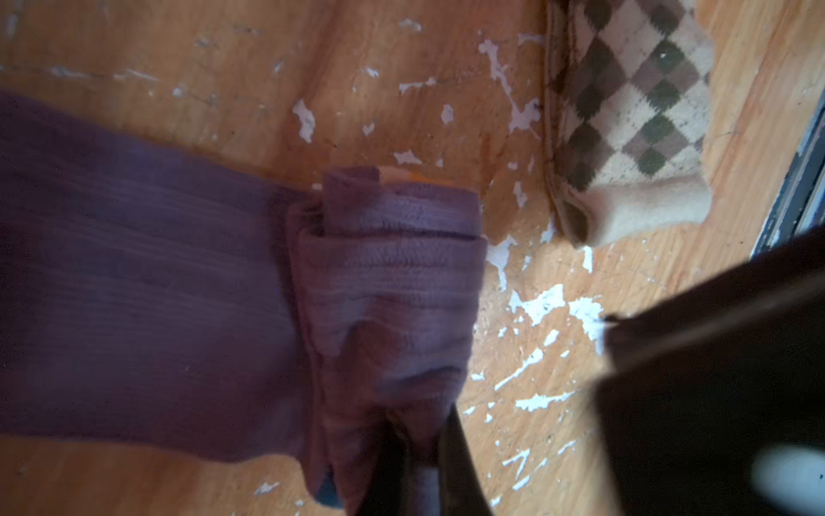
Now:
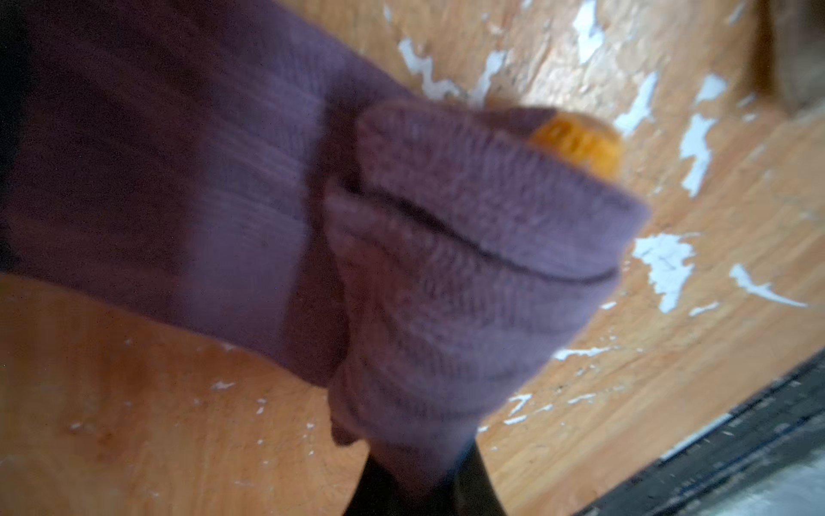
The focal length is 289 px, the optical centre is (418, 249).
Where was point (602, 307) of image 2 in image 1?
[562, 355]
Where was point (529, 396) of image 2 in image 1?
[528, 452]
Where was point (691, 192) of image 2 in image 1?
[589, 270]
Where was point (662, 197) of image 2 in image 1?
[575, 274]
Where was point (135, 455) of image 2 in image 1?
out of view
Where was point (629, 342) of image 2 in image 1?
[585, 384]
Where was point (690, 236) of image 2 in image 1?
[596, 298]
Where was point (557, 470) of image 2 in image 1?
out of view
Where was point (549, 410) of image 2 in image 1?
[545, 465]
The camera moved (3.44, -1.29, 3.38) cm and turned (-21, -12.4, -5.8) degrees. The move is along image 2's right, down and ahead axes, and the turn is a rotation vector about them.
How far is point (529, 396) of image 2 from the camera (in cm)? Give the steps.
Same point in image 1: (528, 452)
Lens distortion: small, but non-square pixels can throw off triangulation
Depth by eye: about 12.6 cm
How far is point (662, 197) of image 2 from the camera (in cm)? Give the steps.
Same point in image 1: (575, 274)
Lens distortion: small
Corrected for the turn = (575, 274) rotated by (21, 12.4, 5.8) degrees = (677, 184)
Disparity in x = 677 - 662 = 15 px
Pixels from centre = 677 - 418 = 259 px
Depth = (focal length * move right - pixels from centre * move ahead) / disparity = (289 * 3.44 - 259 * 3.38) / 15 = (994.16 - 875.42) / 15 = 118.74 / 15 = 7.9 cm
